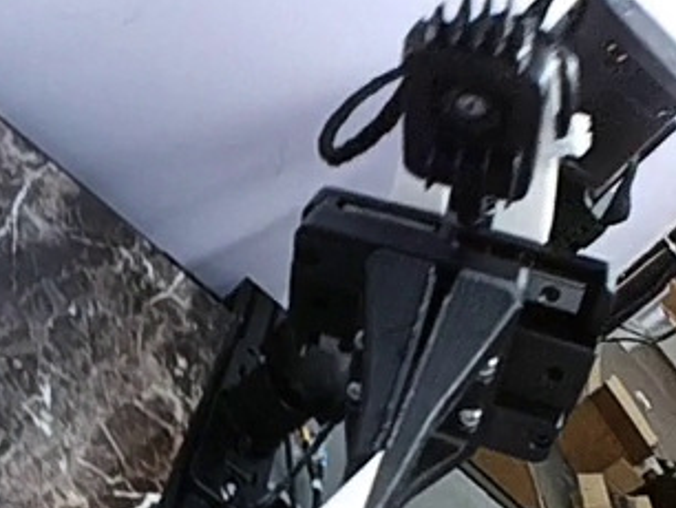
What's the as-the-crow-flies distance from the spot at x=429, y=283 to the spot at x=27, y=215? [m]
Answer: Around 0.490 m.
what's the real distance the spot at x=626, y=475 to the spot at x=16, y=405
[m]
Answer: Around 3.544 m.
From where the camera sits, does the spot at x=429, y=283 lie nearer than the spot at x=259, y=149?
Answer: Yes.
